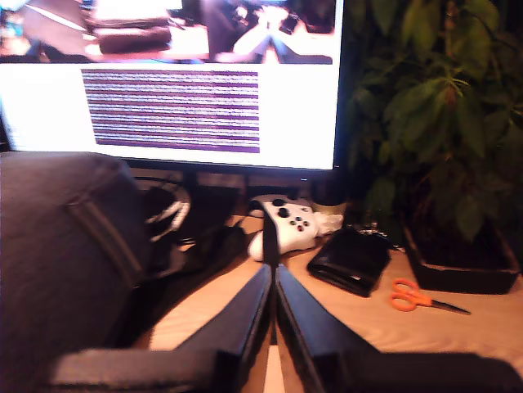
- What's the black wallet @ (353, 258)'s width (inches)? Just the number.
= 3.4
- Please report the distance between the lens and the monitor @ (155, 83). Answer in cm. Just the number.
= 53.7
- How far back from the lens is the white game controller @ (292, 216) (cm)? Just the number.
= 57.8
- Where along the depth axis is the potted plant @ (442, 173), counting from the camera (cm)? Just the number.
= 47.7
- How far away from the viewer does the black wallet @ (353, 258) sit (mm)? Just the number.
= 519
